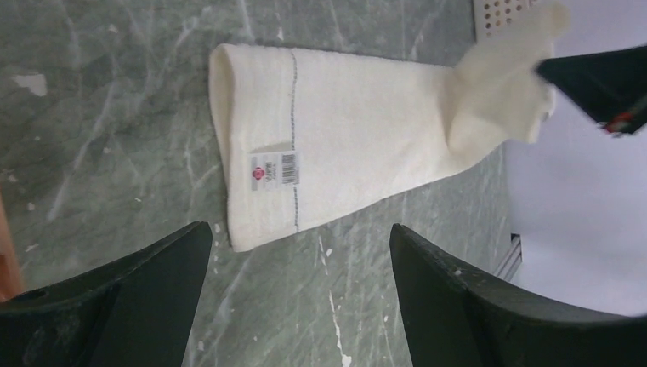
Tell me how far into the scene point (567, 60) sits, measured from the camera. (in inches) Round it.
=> 13 in
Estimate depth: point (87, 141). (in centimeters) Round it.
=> 20 cm
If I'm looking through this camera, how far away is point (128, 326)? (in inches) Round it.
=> 3 in
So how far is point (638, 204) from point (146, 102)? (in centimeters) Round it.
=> 87 cm
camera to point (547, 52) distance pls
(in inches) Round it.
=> 15 in
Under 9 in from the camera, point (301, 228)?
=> no
